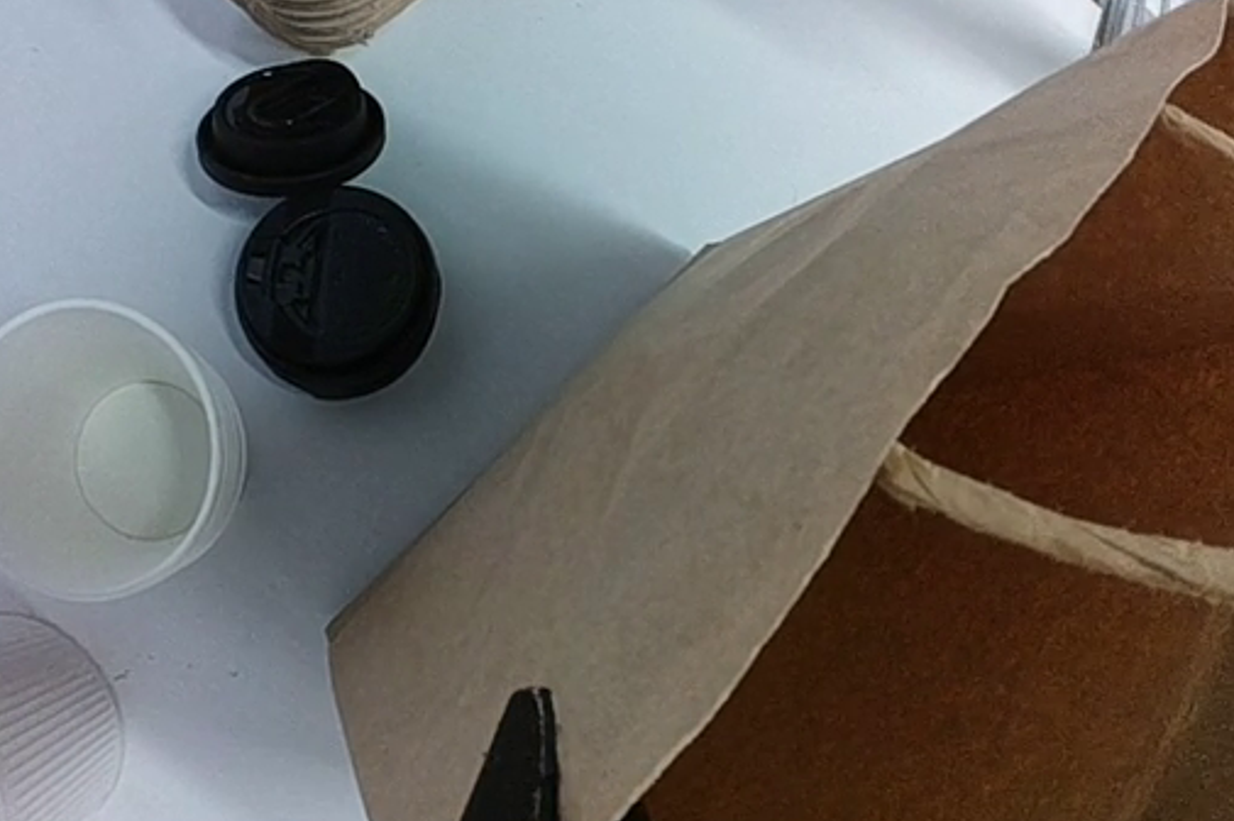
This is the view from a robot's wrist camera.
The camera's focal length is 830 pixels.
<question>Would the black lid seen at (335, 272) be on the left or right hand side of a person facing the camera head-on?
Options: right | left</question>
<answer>right</answer>
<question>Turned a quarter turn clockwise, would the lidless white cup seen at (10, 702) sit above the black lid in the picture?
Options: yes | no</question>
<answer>yes</answer>
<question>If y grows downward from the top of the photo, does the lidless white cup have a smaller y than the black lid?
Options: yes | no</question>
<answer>no</answer>
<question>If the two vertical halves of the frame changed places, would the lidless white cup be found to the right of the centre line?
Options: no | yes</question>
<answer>yes</answer>
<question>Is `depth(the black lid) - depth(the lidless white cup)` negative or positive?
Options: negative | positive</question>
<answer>positive</answer>
